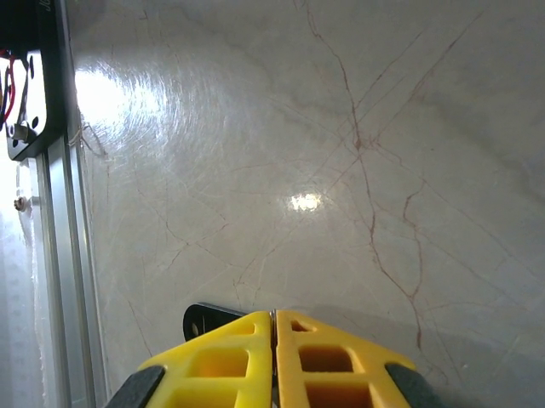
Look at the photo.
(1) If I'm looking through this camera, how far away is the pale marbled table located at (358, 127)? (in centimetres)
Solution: Maybe 8.8 centimetres.
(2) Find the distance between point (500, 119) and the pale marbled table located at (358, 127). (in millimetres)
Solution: It's about 31 millimetres.
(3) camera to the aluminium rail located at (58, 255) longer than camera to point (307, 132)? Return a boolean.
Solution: True
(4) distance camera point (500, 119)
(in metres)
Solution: Roughly 0.069 metres.
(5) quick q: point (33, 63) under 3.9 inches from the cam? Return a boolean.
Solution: False
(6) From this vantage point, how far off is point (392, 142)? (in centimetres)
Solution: I'd estimate 8.3 centimetres.
